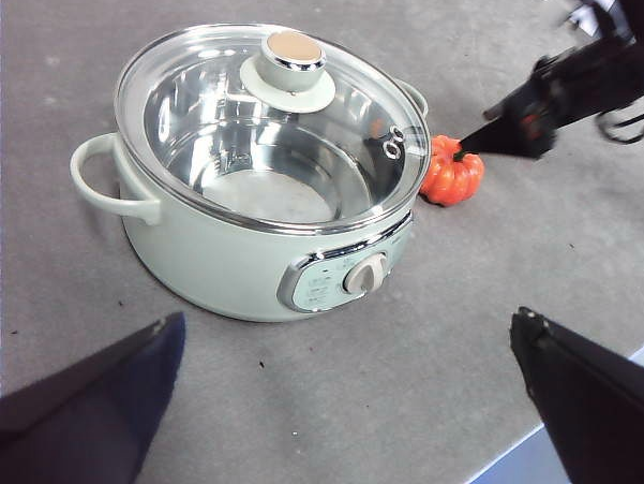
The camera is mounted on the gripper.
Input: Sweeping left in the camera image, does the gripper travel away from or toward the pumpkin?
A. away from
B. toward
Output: A
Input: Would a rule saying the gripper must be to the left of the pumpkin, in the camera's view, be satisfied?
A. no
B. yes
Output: B
